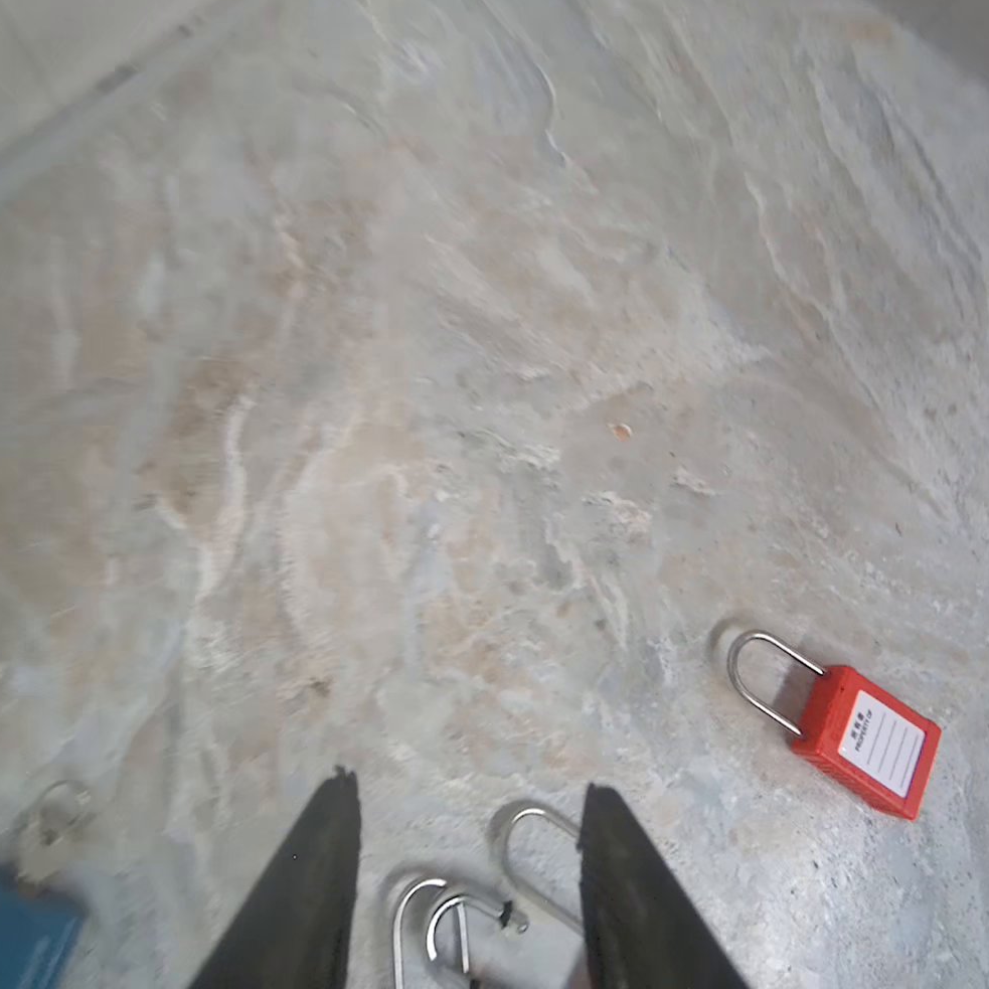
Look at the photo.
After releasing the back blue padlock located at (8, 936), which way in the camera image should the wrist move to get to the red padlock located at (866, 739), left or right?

right

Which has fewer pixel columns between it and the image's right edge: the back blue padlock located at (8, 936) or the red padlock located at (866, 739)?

the red padlock

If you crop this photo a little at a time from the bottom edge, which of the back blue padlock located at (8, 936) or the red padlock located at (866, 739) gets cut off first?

the back blue padlock

